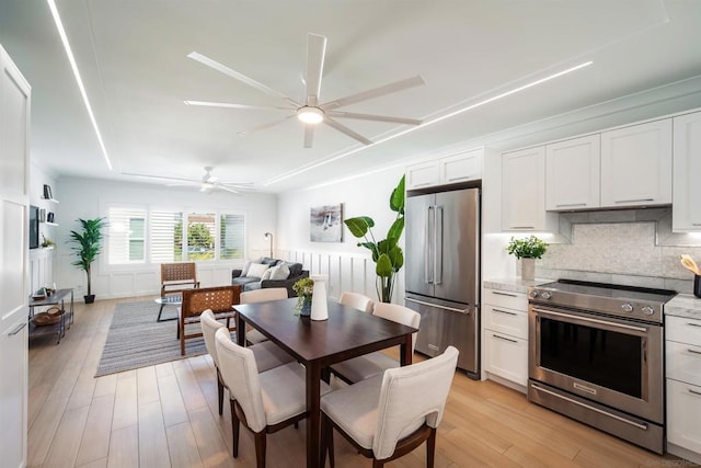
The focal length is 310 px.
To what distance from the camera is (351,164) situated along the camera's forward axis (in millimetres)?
5117

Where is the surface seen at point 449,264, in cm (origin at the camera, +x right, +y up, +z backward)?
(107, -33, -332)

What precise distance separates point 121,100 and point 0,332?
215 centimetres

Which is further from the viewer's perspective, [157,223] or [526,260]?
[157,223]

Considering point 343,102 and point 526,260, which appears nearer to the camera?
point 343,102

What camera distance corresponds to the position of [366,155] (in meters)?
4.53

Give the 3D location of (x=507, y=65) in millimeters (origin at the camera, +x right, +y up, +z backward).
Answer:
(1115, 1197, -2174)

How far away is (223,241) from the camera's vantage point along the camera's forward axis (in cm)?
812

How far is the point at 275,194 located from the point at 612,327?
789 cm

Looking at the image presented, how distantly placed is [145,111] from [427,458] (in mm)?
3720

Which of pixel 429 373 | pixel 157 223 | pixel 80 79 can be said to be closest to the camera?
pixel 429 373

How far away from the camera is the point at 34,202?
4.71m

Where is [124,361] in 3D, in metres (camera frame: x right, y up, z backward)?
(-2.56, -1.44, -3.46)

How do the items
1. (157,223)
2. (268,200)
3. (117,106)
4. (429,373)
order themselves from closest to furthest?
(429,373) < (117,106) < (157,223) < (268,200)

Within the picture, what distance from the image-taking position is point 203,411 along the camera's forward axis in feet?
8.32

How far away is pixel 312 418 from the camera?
1.64 m

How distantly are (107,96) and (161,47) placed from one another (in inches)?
44.5

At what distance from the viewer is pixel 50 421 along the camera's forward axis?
93.0 inches

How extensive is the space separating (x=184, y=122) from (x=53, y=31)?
145cm

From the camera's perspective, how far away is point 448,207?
3332 millimetres

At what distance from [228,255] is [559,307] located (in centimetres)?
752

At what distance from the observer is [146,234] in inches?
281

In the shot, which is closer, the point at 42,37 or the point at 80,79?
the point at 42,37
